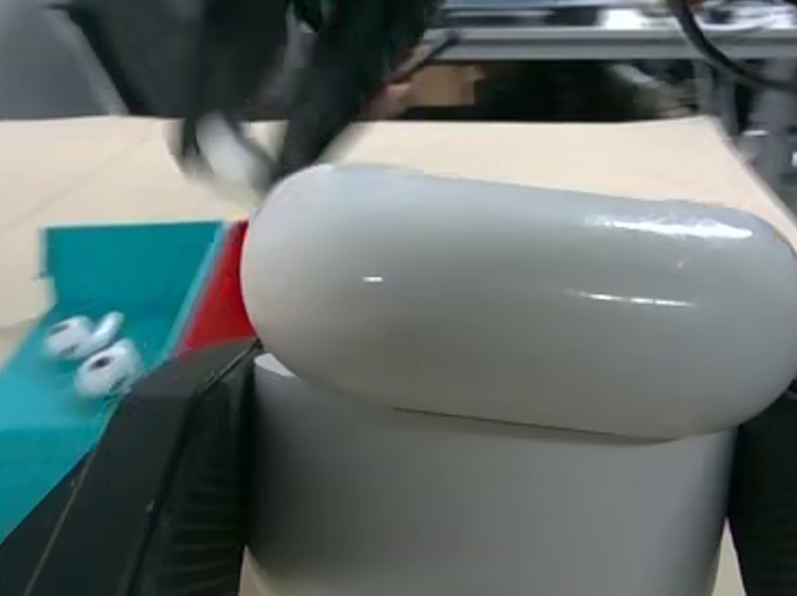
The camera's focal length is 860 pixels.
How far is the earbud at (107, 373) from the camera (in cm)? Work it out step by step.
True span: about 2.3 cm
Edges: (78, 390), (139, 356)
Span in pixels = sqrt((139 - 78)^2 + (390 - 356)^2) = 70 px
Depth = focal length * true span / span in pixels = 860 * 2.3 / 70 = 28.3 cm
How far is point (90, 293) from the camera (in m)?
0.36
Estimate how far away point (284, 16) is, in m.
0.23
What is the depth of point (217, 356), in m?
0.09
